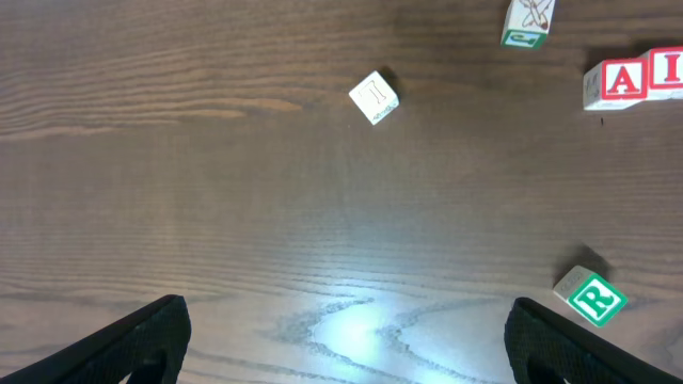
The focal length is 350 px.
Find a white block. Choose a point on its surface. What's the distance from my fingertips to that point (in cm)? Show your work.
Where the fingertips would meet: at (340, 314), depth ≈ 9.5 cm
White block: at (615, 81), depth ≈ 24.7 cm
Ahead = object depth - fingertip depth = 24.7 - 9.5 = 15.2 cm
Right of the fingertips ≈ 19.6 cm
Down from the fingertips ≈ -11.4 cm
Total distance = √(ahead² + right² + down²) = √(15.2² + 19.6² + (-11.4)²) = 27.3 cm
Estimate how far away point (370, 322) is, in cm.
31.8
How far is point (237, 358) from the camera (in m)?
0.346
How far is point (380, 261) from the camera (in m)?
0.316
